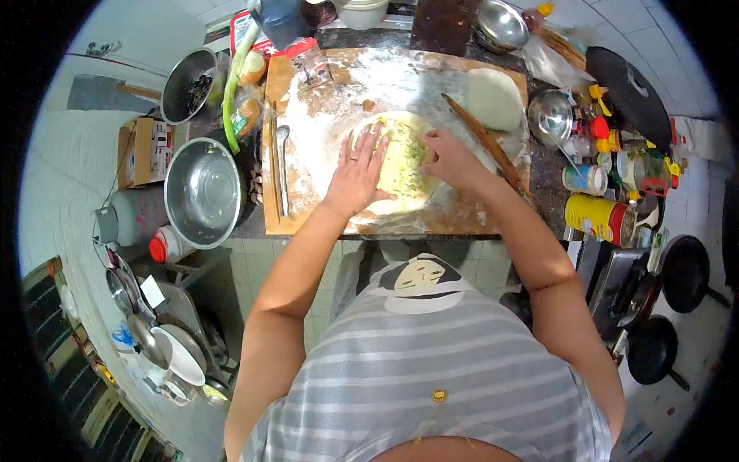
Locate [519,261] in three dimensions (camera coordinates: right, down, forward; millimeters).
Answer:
(198, 41, 295)

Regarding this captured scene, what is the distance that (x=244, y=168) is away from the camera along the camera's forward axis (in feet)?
1.434

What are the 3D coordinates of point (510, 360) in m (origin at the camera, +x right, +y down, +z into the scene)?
(0.110, 0.108, 0.157)

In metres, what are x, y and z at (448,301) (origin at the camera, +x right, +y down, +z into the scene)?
(0.066, 0.068, 0.219)

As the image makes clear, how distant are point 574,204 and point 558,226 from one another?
7.7cm

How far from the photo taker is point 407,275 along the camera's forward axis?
1.025ft

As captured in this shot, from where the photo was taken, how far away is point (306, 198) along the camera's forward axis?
44.8cm

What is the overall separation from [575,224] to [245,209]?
0.838m

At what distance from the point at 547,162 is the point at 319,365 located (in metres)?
0.649

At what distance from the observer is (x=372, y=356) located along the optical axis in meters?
0.183

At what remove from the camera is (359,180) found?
38.2 centimetres

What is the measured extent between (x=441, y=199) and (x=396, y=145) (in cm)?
14.3

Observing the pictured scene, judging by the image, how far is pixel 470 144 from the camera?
17.76 inches

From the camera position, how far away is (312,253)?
0.330 metres

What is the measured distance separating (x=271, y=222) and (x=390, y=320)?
354mm

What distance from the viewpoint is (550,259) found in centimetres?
25.3

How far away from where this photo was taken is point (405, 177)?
411mm
